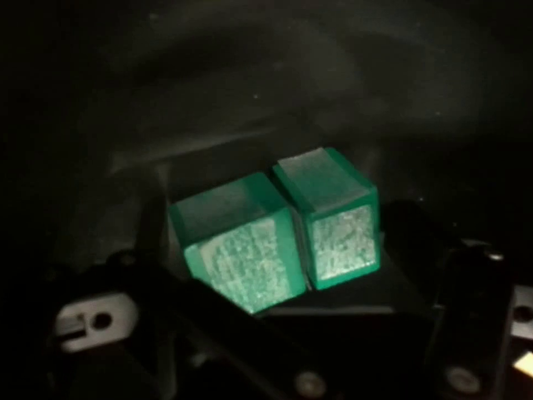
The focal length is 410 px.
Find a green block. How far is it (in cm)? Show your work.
Location: (232, 221)
Opposite edges: (188, 267), (294, 228)
Apparent size = sqrt((294 - 188)**2 + (267 - 228)**2) = 113 px
True size ~ 4.1 cm
Depth = focal length * true size / apparent size = 410 * 4.1 / 113 = 14.9 cm
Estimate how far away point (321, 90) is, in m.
0.155
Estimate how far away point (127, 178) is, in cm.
15.8
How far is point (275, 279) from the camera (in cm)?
15.2
